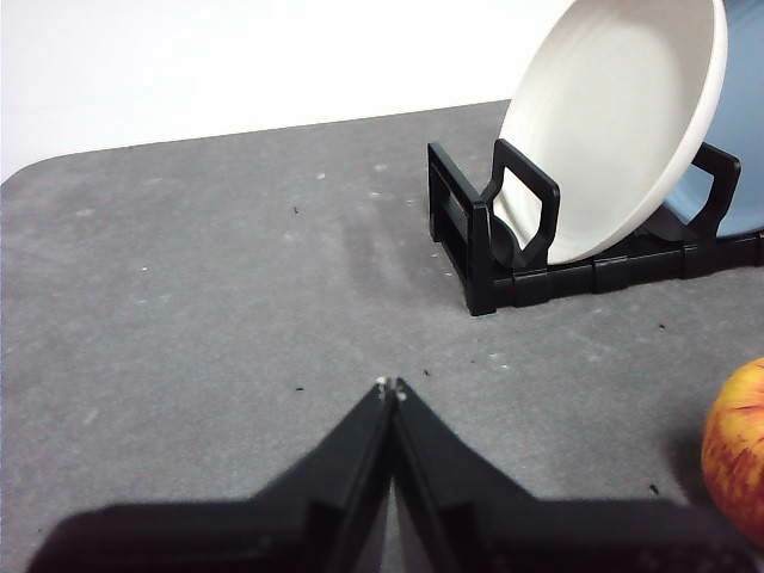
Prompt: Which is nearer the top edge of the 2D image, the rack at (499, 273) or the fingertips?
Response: the rack at (499, 273)

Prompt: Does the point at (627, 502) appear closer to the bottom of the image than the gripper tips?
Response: yes

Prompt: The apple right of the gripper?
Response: yes

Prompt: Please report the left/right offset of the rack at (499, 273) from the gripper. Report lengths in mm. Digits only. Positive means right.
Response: 71

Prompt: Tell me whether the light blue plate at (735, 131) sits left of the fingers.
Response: no

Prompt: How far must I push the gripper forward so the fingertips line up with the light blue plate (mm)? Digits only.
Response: 314

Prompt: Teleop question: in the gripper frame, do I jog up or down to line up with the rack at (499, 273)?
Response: down

